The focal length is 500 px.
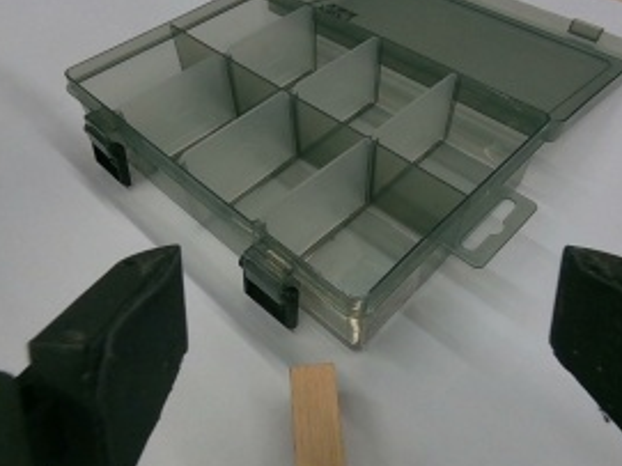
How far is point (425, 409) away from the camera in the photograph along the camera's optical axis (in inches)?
7.00

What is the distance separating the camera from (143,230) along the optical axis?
0.237 metres

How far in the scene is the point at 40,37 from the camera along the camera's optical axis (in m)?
0.352

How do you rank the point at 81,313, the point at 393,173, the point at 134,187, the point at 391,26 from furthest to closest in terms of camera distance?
the point at 391,26 > the point at 134,187 > the point at 393,173 > the point at 81,313

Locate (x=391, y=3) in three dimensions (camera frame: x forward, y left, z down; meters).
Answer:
(0.357, -0.058, -0.164)

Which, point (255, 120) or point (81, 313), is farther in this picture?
point (255, 120)

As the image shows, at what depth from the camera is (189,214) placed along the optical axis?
0.790ft

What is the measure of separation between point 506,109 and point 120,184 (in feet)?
0.629

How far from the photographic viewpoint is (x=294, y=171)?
0.255 m

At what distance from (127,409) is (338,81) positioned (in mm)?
211

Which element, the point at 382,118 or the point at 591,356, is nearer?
the point at 591,356

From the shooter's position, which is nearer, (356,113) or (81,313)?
(81,313)

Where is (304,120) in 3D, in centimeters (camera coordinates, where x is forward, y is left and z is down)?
(23.6, 0.3, -5.3)

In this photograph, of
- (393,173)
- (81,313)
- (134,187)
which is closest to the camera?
(81,313)

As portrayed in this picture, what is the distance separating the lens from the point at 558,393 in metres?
0.179

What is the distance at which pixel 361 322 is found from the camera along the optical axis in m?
0.171

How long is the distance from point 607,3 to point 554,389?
309mm

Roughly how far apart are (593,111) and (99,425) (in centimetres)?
29.9

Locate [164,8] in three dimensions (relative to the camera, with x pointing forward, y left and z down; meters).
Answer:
(0.371, 0.107, -0.165)

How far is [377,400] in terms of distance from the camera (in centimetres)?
18.1

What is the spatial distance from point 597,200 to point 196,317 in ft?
0.638

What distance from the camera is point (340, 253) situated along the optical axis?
22.2 cm

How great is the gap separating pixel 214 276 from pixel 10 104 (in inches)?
7.44
